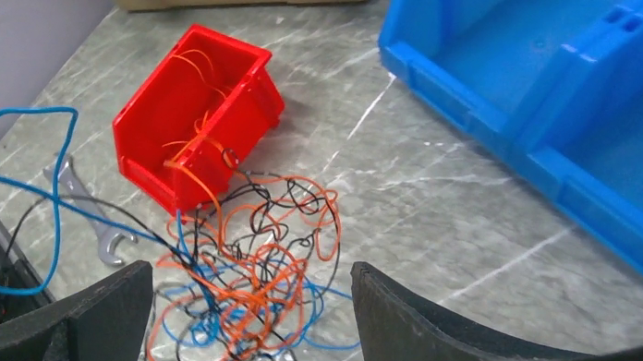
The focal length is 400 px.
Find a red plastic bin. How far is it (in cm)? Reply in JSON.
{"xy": [204, 106], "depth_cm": 48.4}
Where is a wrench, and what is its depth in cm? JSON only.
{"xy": [109, 234], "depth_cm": 46.3}
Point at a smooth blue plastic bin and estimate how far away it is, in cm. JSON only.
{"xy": [527, 68], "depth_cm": 35.2}
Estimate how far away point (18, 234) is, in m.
0.536
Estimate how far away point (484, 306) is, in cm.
29.9
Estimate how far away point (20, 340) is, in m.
0.075
